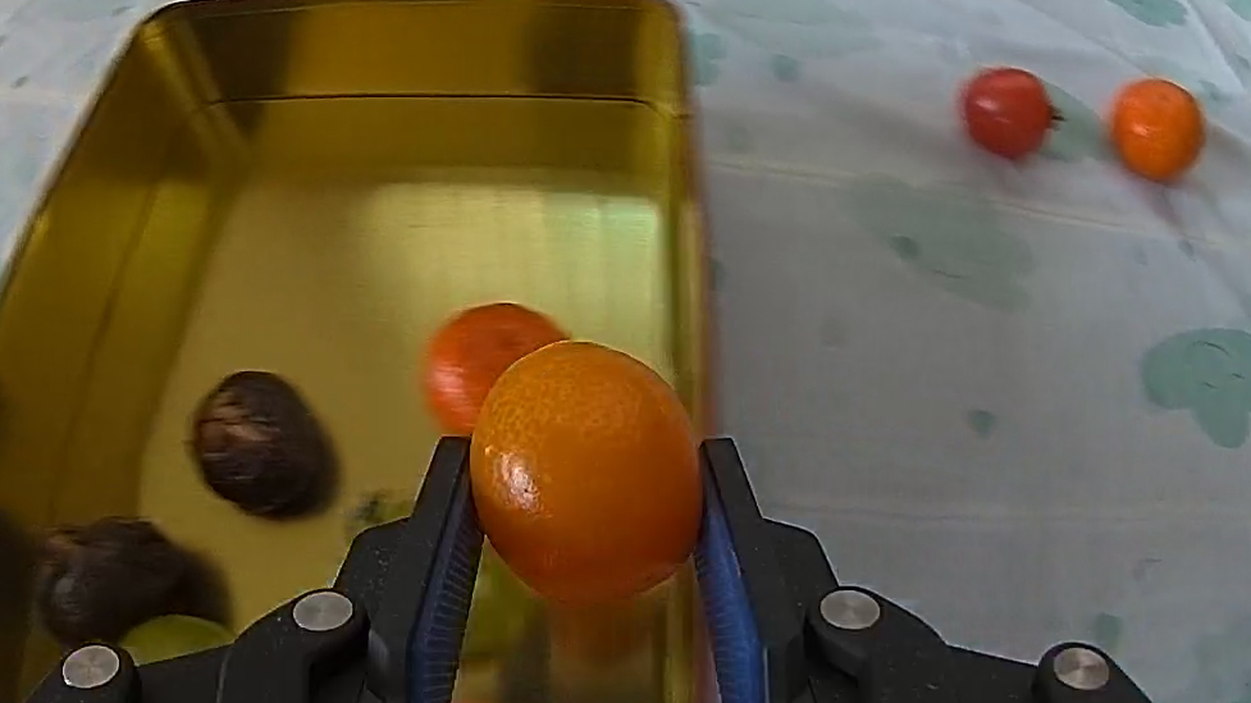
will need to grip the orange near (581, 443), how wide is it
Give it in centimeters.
About 3.1 centimeters, judging by the image.
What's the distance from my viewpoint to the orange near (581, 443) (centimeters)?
The orange near (581, 443) sits about 10.4 centimeters away.
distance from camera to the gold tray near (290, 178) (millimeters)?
244 millimeters or so.
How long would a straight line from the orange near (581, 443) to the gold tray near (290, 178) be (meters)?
0.177 meters
